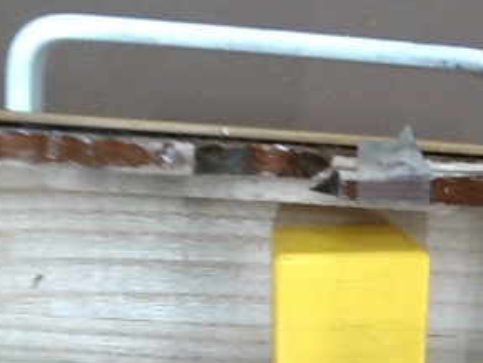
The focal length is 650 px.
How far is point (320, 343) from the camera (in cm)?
20.4
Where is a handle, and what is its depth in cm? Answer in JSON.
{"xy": [25, 71], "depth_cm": 19.7}
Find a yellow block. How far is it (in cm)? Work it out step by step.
Pixel: (348, 283)
Edge pixels: (273, 312), (427, 312)
Size in pixels = 427 - 273 = 154 px
Real size ≈ 4.9 cm
Distance = focal length × real size / size in pixels = 650 × 4.9 / 154 = 20.7 cm
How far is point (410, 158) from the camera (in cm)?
17.7
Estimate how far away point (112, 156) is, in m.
0.17
